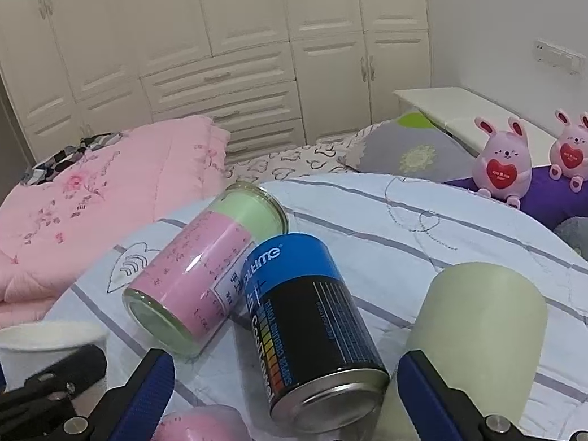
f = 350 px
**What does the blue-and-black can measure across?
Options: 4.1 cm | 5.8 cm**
5.8 cm

